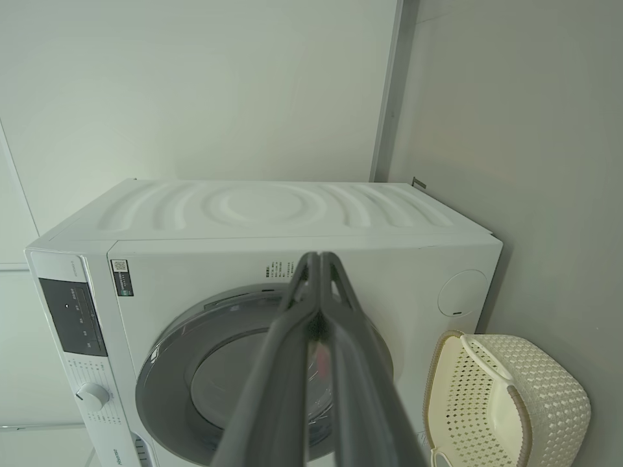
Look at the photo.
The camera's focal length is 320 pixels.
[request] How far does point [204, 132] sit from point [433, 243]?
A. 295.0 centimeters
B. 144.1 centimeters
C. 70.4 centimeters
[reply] C.
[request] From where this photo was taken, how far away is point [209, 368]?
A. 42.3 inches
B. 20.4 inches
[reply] B.
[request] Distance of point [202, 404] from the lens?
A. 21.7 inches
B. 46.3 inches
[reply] A.
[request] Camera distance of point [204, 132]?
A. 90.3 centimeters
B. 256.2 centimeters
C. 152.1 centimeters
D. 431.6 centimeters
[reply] A.
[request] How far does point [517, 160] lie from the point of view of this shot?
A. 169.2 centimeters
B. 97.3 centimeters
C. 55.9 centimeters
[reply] C.
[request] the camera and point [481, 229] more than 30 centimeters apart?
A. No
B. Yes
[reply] B.
